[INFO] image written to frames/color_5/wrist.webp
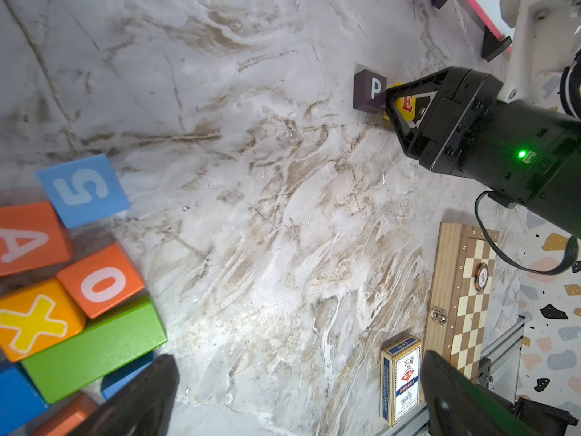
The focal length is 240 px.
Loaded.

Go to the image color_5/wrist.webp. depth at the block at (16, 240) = 12 centimetres
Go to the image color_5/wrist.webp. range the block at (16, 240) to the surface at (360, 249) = 25 centimetres
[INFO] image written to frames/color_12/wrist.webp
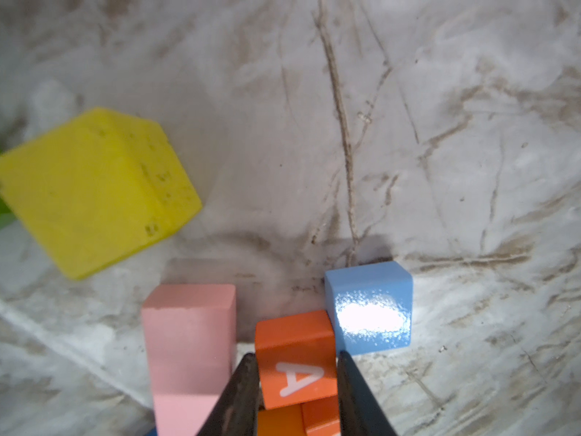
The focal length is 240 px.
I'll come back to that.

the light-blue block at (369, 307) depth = 9 centimetres
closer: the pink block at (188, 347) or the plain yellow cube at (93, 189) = The plain yellow cube
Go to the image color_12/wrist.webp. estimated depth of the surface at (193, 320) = 8 centimetres
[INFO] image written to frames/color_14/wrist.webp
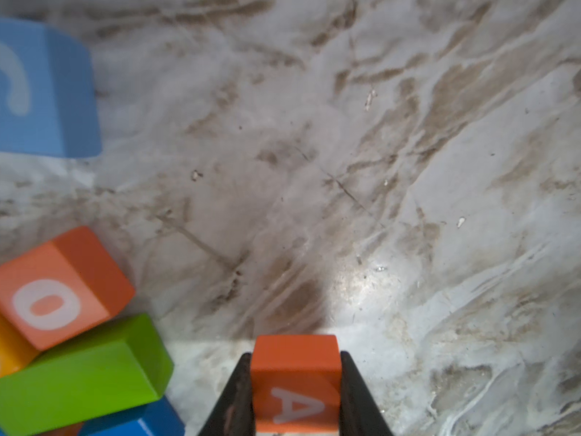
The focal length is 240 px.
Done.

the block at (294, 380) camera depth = 8 centimetres
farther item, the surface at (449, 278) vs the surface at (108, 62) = The surface at (449, 278)
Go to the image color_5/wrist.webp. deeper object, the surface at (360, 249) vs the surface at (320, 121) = The surface at (360, 249)
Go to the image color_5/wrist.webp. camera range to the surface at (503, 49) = 35 centimetres
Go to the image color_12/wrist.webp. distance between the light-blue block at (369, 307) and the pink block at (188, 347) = 6 centimetres
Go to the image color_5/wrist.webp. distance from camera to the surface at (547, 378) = 56 centimetres
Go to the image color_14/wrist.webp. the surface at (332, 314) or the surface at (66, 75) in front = The surface at (66, 75)
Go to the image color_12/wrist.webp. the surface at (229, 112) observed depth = 8 centimetres
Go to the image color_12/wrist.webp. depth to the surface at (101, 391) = 10 centimetres
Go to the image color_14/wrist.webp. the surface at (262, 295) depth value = 10 centimetres
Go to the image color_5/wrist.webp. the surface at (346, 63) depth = 23 centimetres
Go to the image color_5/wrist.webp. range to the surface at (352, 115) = 24 centimetres
